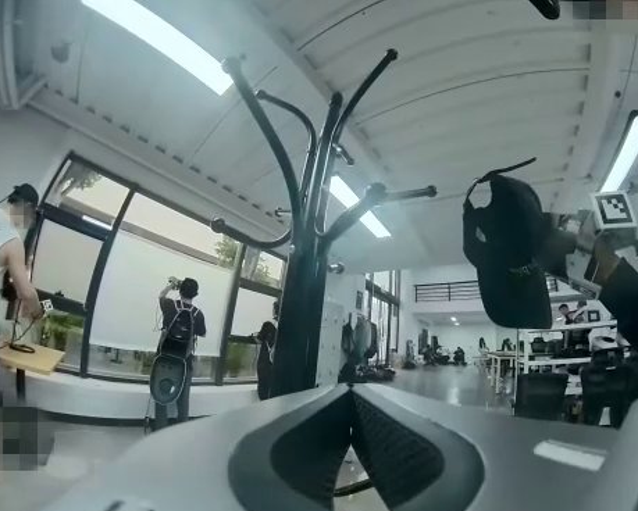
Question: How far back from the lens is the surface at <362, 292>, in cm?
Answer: 464.6 cm.

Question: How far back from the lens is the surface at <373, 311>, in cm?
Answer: 469.1 cm.

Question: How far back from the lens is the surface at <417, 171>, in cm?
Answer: 192.7 cm.

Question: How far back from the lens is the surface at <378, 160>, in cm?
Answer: 190.1 cm.

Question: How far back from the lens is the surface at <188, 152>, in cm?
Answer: 207.5 cm.

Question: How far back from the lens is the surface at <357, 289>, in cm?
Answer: 467.8 cm.

